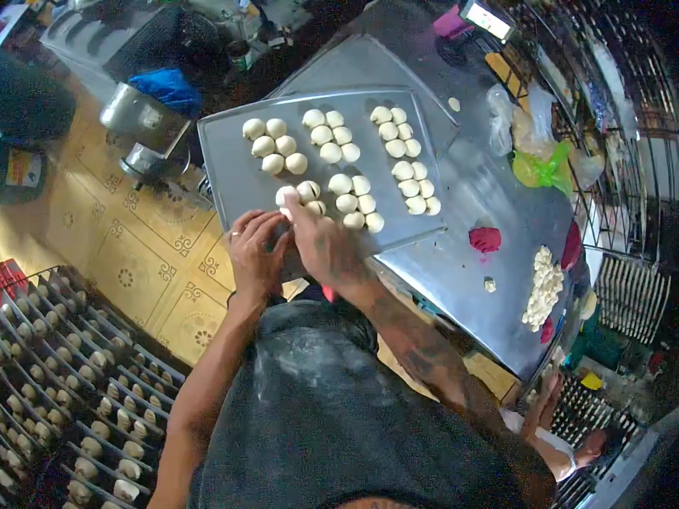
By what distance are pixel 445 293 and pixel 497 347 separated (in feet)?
1.404

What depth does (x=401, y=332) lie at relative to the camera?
37.5 centimetres

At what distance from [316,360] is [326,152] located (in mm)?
343

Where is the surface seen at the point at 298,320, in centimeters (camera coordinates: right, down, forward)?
(-7.3, 12.0, 46.3)

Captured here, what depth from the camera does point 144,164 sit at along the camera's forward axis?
19.60 inches

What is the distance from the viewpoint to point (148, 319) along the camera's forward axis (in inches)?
44.91

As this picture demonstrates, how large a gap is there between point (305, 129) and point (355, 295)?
0.318m

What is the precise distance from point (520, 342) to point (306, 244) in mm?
1063

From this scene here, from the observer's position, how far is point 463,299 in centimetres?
72.3

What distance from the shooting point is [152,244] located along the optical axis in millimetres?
1104

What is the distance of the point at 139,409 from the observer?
693 mm

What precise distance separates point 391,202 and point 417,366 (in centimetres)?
30.8

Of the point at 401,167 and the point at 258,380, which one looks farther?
the point at 401,167

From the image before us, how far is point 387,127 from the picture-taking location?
1.512ft

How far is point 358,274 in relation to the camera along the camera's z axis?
0.384 m

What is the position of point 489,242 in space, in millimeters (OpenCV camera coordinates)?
(456, -37, 695)

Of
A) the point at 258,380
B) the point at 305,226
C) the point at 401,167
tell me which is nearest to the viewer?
the point at 258,380

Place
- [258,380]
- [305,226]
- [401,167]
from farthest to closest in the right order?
[401,167] → [305,226] → [258,380]

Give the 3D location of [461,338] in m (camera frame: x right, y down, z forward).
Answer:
(0.789, 0.527, 1.477)

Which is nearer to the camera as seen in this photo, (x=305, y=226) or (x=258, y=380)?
(x=258, y=380)

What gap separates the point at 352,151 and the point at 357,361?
1.161 ft

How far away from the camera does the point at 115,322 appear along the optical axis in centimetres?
94.3
